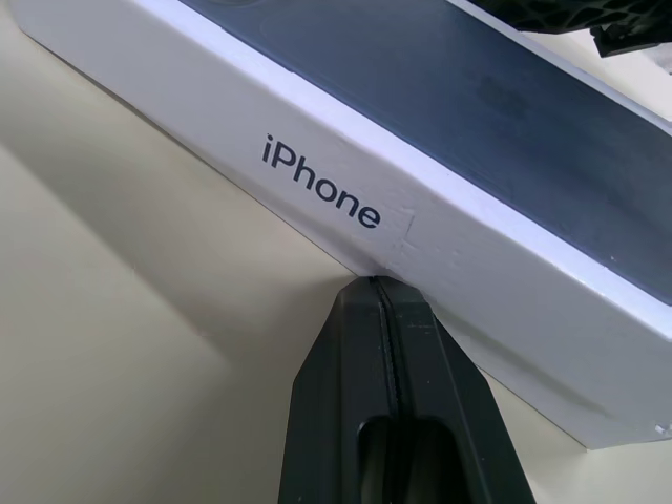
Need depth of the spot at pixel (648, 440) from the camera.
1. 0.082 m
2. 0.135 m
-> 1
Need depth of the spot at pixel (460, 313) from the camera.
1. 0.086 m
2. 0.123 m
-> 1
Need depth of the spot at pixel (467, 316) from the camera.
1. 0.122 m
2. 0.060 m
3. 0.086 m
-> 3
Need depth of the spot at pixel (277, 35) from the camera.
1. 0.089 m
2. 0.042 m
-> 1
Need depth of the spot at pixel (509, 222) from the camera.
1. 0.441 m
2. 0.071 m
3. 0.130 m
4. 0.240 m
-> 2
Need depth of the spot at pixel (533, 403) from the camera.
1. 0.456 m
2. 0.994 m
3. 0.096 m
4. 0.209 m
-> 3
